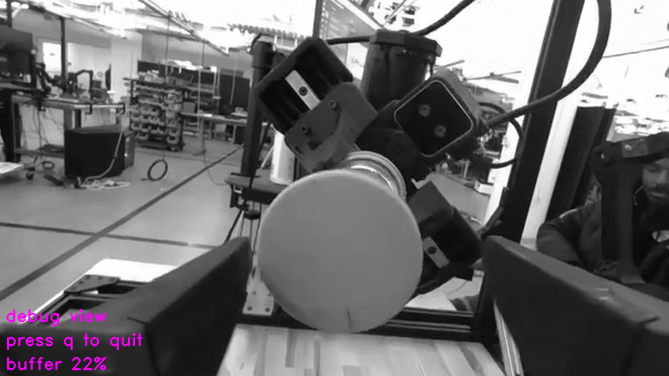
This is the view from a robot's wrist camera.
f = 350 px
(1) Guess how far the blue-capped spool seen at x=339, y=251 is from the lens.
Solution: 0.1 meters
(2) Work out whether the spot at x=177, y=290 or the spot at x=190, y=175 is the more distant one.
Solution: the spot at x=190, y=175
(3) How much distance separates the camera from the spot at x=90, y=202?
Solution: 3.3 meters
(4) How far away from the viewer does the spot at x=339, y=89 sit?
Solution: 0.2 meters
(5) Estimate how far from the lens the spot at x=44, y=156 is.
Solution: 3.8 meters
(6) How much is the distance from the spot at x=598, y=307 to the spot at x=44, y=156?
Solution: 4.9 meters
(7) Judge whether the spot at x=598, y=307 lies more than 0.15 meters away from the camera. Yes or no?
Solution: no
